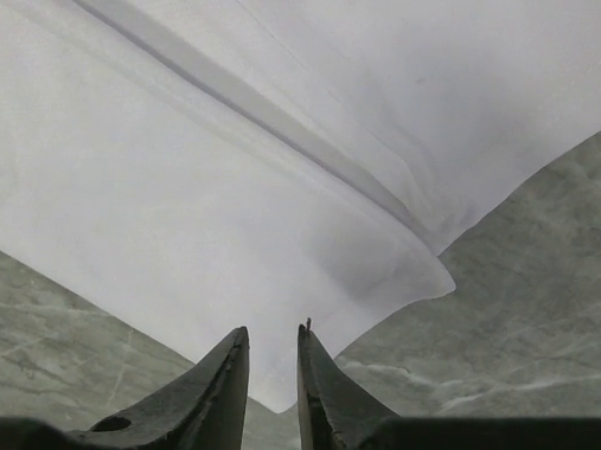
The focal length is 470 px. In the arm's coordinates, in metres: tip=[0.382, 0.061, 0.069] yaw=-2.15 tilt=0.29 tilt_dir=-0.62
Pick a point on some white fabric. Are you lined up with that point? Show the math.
White fabric: pixel (213, 166)
Where the gripper would land: (275, 252)
Offset right in the picture: about -0.022 m
Offset up in the picture: about 0.038 m
Picture right, in the arm's axes = (cos(yaw), sin(yaw)) = (cos(-2.15), sin(-2.15)) = (-0.547, -0.837)
Picture up, in the arm's axes = (-sin(yaw), cos(yaw)) = (0.837, -0.547)
Move = offset right * picture right + offset up * picture up = -0.022 * (-0.547, -0.837) + 0.038 * (0.837, -0.547) = (0.044, -0.002) m
Goal = tip + move = (0.382, 0.061) + (0.044, -0.002) = (0.426, 0.059) m
Length of the move = sqrt(0.044^2 + (-0.002)^2) = 0.044 m
Lined up (within 0.02 m)? 0.044 >= 0.02, so no
